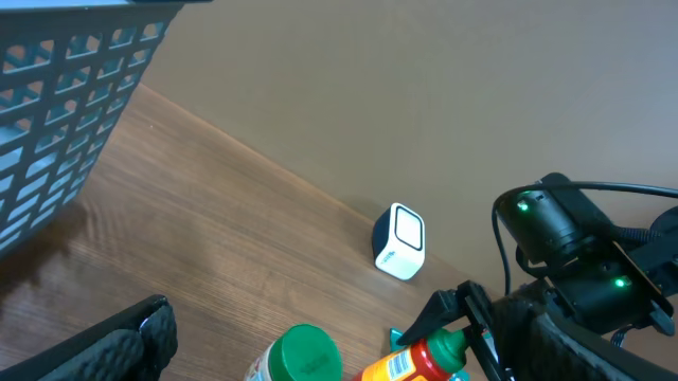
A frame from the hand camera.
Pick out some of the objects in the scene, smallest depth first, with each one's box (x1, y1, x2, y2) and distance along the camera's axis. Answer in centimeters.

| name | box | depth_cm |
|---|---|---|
| gray plastic basket | [0, 0, 183, 257] | 18.7 |
| white cube device | [372, 203, 425, 280] | 64.3 |

